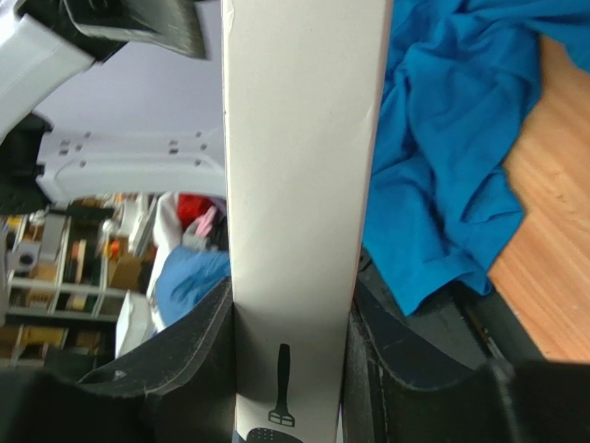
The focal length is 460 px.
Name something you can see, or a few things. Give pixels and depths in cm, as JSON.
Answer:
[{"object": "slim white razor box", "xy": [297, 166], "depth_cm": 9.5}, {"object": "blue cloth", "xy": [467, 135], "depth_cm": 38.6}]

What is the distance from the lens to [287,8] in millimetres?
81

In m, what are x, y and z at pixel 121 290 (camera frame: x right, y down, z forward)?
(-1.618, 0.640, 4.208)

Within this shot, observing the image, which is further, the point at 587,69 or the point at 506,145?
the point at 506,145

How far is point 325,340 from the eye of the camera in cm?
11.4

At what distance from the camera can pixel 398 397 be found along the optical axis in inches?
2.39

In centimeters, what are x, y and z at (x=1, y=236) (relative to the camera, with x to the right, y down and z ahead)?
(-43.2, 2.2, 65.9)

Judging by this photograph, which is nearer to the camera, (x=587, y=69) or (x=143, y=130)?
(x=587, y=69)

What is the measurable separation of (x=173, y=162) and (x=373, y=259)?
0.717ft

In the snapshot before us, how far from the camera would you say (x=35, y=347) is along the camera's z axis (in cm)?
423.4

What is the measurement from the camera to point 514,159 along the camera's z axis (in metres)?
0.37

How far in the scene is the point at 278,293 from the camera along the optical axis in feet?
0.36

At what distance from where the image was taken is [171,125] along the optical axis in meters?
0.78

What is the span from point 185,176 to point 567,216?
329 millimetres

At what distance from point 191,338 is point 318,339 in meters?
0.04

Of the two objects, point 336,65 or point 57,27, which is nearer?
point 336,65

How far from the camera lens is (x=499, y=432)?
0.128 ft

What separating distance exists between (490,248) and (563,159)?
0.08 meters
